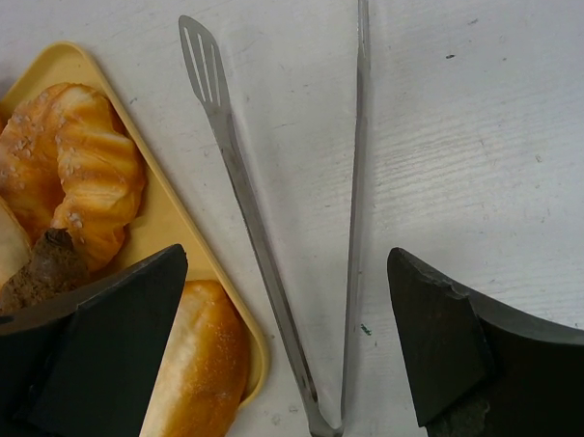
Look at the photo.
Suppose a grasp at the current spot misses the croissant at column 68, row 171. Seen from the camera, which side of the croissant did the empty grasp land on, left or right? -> Right.
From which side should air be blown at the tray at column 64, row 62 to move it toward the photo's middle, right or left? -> Left.
